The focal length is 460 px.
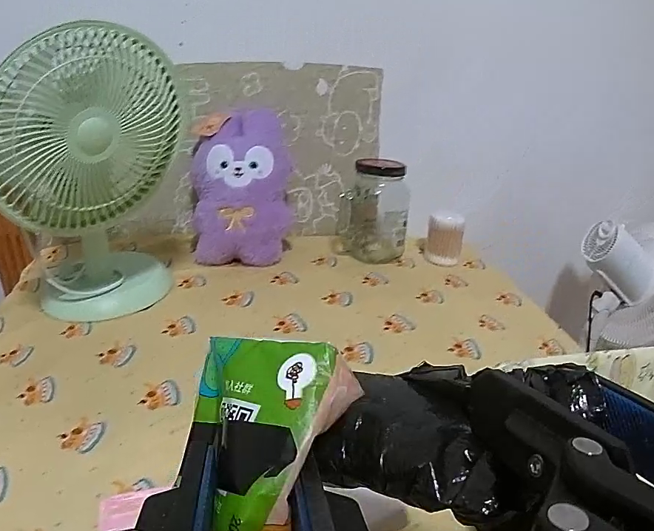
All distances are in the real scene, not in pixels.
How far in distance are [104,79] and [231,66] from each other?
0.964ft

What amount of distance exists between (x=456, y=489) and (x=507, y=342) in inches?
15.83

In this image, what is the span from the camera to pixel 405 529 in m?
0.252

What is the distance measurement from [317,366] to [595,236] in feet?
2.680

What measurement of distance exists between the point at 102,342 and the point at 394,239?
41.5cm

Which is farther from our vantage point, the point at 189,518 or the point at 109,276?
the point at 109,276

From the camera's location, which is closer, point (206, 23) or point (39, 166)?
point (39, 166)

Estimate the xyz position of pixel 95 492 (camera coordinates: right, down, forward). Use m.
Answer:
(-0.153, 0.151, 0.249)

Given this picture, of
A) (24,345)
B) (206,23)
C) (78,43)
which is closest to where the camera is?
(78,43)

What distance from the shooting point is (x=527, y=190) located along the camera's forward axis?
804 millimetres

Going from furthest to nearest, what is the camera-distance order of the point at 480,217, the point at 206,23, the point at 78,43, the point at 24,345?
the point at 480,217 > the point at 206,23 > the point at 24,345 > the point at 78,43

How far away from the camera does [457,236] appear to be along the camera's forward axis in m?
0.662

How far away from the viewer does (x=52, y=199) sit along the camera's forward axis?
36.2cm

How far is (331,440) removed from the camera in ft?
0.396

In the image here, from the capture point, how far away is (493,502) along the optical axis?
0.361 ft

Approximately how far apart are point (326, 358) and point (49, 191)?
367 millimetres

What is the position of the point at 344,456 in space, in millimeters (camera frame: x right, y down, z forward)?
(6, 53, 120)

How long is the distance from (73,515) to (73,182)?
0.287 metres

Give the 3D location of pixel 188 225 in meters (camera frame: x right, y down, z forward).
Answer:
(-0.216, -0.067, 0.695)

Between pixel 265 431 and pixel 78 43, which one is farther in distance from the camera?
pixel 78 43

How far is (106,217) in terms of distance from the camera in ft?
1.396

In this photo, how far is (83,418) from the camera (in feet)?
1.036

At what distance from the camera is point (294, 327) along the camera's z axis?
0.475 metres
